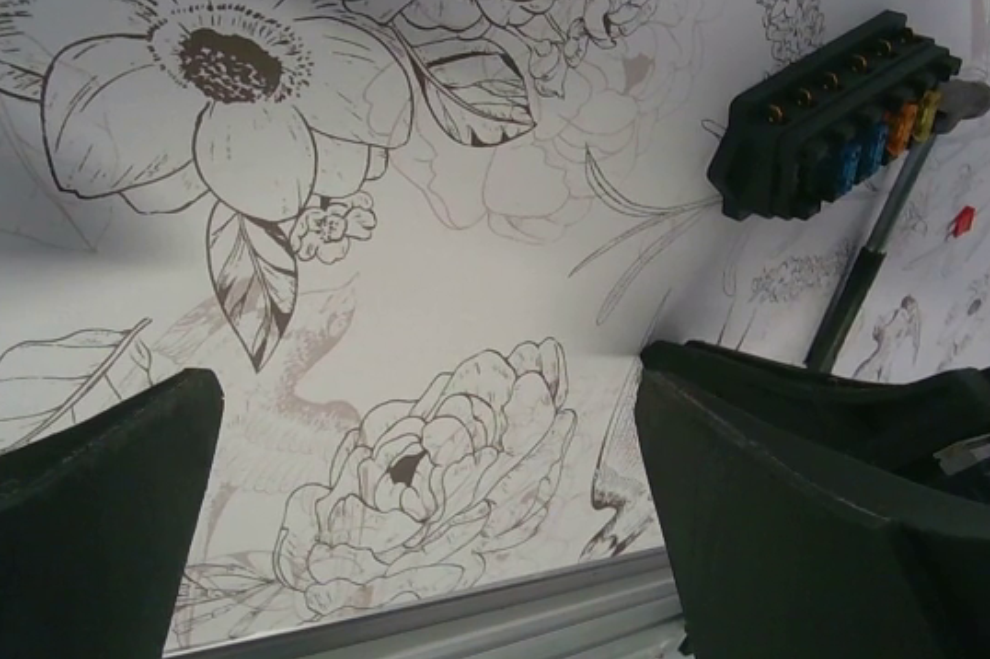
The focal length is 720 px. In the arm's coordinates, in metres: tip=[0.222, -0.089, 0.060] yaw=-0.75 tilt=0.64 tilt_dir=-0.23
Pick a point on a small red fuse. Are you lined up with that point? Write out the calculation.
Small red fuse: at (961, 225)
Where the gripper would land, going straight down: (291, 266)
Offset right in the picture ≈ 0.433 m
Offset up in the picture ≈ -0.107 m, ignoring height (the point only appears above the landing spot because of the viewpoint)
Picture right, in the arm's axes = (cos(yaw), sin(yaw)) = (cos(-0.75), sin(-0.75)) = (0.732, -0.682)
Picture up, in the arm's axes = (-sin(yaw), cos(yaw)) = (0.682, 0.732)
Move = offset right * picture right + offset up * picture up = 0.433 * (0.732, -0.682) + (-0.107) * (0.682, 0.732) = (0.244, -0.374) m
New position = tip + move = (0.222, -0.089) + (0.244, -0.374) = (0.466, -0.463) m
Length of the move = sqrt(0.244^2 + (-0.374)^2) = 0.447 m
Lined up (within 0.02 m)? 0.447 >= 0.02, so no
